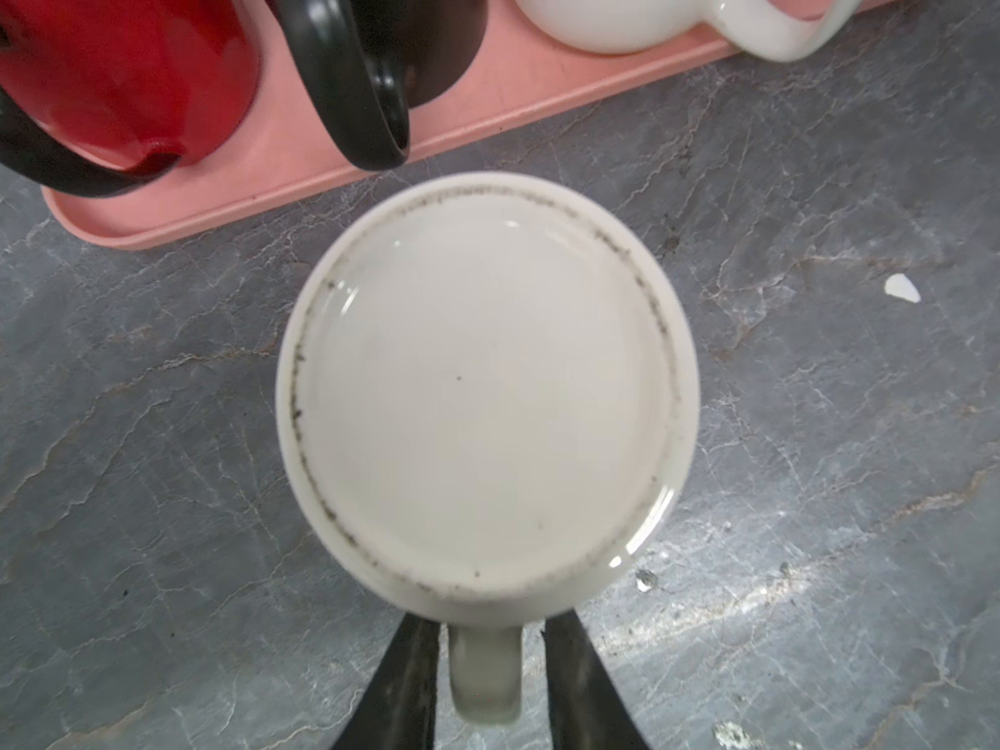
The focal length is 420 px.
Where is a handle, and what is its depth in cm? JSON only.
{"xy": [485, 676], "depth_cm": 8.0}
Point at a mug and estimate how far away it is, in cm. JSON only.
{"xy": [482, 390], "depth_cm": 7.8}
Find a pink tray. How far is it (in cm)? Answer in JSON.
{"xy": [268, 194], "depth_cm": 15.5}
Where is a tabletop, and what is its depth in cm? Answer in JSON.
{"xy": [72, 455], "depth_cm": 16.5}
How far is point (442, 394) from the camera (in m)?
0.08
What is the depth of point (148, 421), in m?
0.17
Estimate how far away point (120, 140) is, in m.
0.15
